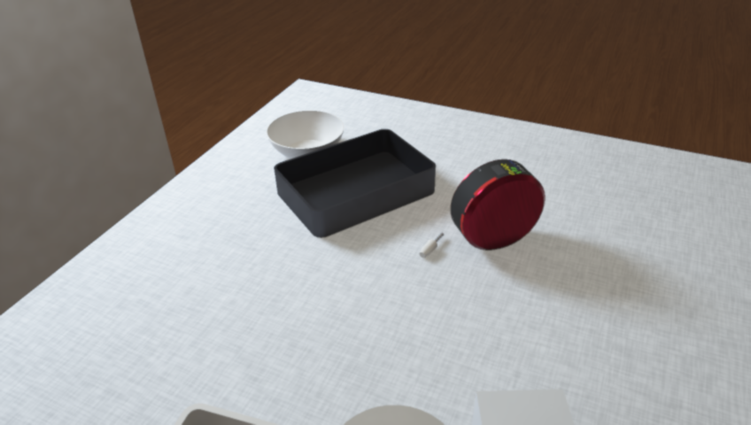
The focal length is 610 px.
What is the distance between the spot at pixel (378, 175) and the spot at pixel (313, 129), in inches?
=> Roughly 4.8 inches
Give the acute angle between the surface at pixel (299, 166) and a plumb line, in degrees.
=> Roughly 0 degrees
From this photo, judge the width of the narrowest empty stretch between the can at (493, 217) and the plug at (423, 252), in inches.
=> Roughly 0.6 inches
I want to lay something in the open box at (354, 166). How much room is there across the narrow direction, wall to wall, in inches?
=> Roughly 3.8 inches
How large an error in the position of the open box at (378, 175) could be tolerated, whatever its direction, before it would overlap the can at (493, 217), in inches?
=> Roughly 2.7 inches
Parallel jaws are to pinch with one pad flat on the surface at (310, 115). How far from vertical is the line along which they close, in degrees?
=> Roughly 70 degrees
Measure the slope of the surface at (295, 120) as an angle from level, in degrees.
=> Roughly 64 degrees
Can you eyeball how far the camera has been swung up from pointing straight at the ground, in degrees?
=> Roughly 53 degrees
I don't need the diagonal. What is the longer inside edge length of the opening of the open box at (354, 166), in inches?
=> Roughly 5.6 inches
